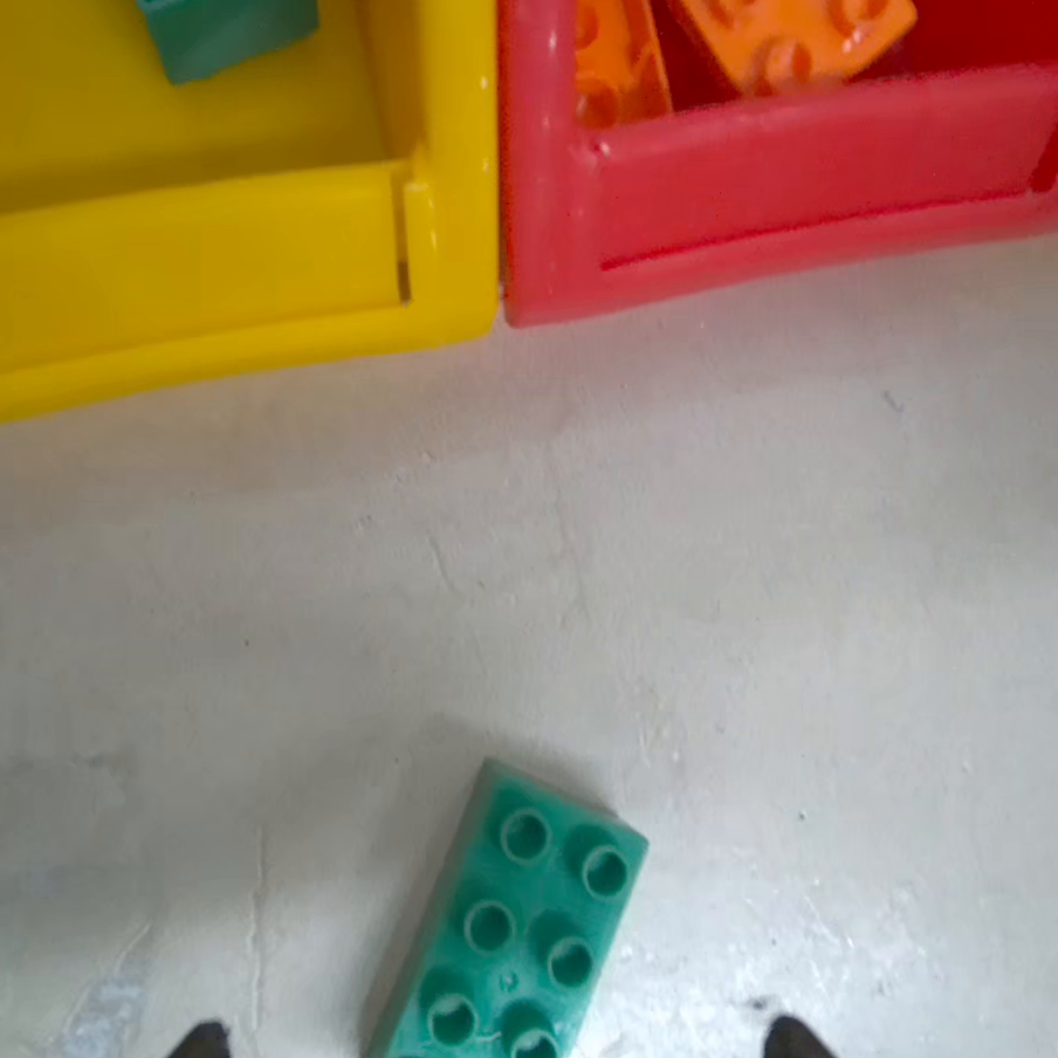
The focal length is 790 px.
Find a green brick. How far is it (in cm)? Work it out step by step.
Position in the image: (505, 976)
Opposite edges: (415, 942), (587, 1010)
Size in the image = √((587 − 415)² + (1010 − 942)²) = 185 px
Physical size ≈ 3.4 cm
Distance = focal length × physical size ÷ size in the image = 790 × 3.4 ÷ 185 = 14.5 cm
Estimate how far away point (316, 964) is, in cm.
15.6
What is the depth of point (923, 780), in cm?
17.6
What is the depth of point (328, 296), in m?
0.13
